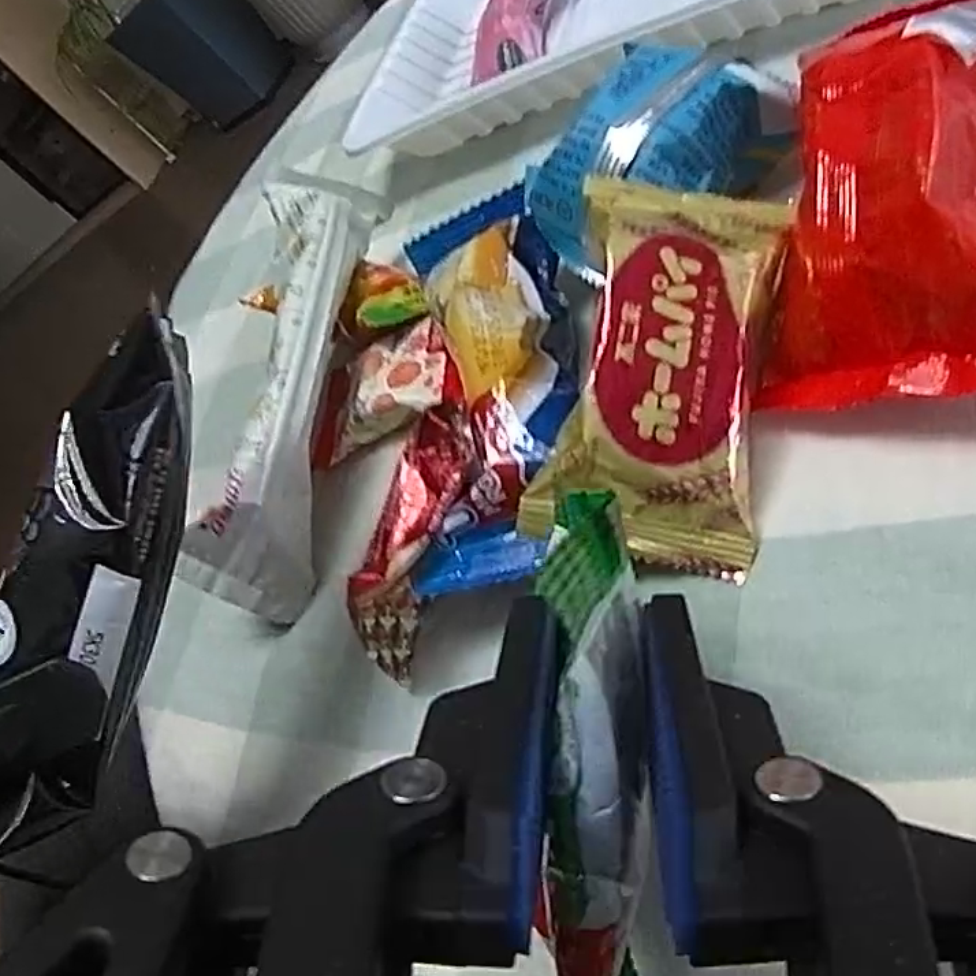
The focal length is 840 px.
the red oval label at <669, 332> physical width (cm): 3.2
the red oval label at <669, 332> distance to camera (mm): 183
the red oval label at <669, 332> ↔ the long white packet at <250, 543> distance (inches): 5.5
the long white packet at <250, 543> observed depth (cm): 23.3
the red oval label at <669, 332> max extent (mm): 53
